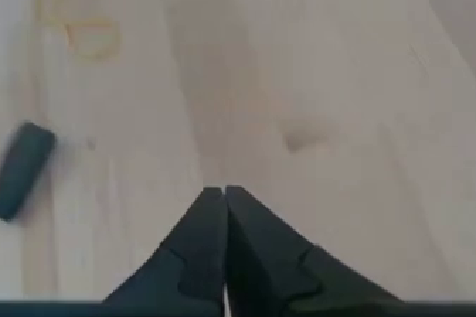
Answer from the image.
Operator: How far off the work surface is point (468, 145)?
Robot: Its height is 0.0 cm.
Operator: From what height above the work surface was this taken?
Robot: It's 22.1 cm up.
